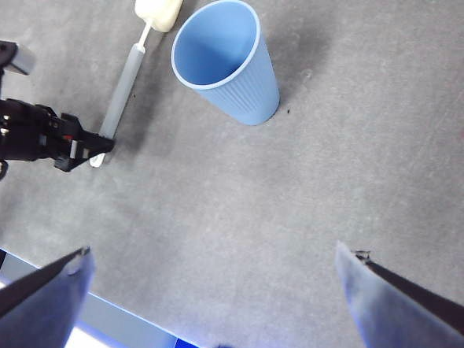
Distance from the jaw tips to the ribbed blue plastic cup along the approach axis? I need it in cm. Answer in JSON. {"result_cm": 26.6}
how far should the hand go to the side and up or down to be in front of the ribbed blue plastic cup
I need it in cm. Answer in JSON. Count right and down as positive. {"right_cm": 0.3, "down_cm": -6.9}
